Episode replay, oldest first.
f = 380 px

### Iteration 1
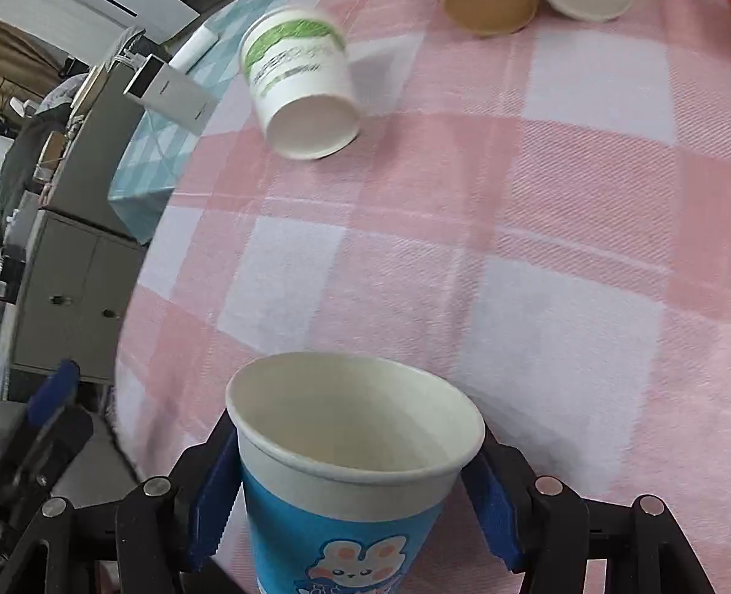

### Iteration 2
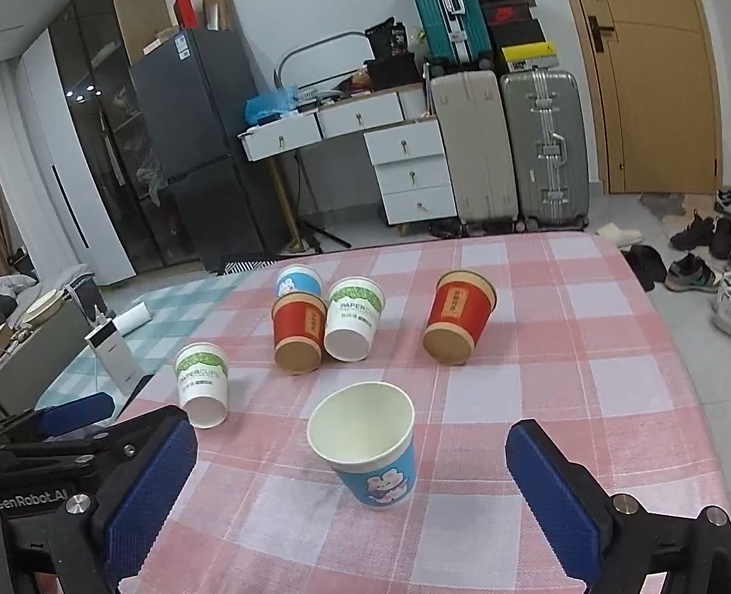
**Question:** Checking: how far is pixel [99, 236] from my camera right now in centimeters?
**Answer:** 249.3

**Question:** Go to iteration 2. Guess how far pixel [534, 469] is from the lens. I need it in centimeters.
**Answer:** 9.0

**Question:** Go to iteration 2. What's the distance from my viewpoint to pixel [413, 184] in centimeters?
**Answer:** 176.2

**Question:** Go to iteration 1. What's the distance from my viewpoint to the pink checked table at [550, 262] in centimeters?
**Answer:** 13.1

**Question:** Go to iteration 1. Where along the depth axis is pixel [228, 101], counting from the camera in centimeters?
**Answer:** 30.4

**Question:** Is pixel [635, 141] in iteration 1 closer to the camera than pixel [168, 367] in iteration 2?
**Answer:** yes

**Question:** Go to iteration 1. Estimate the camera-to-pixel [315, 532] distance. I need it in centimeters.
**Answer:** 7.1

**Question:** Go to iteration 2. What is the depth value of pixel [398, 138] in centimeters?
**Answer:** 164.2

